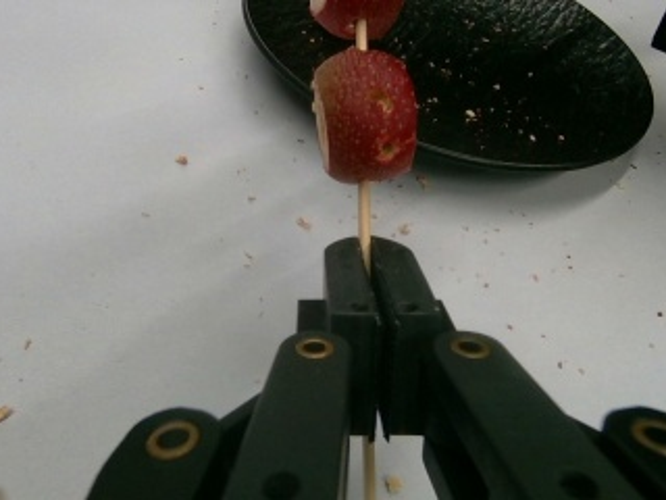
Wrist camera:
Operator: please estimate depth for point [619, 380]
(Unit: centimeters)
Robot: 15.2 cm
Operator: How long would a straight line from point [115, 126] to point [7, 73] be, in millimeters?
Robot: 56 mm
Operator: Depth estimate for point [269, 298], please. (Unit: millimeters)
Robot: 146 mm
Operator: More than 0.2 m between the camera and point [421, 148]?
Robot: no
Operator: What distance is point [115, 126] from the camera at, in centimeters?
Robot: 17.8 cm
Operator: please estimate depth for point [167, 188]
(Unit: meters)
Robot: 0.165 m
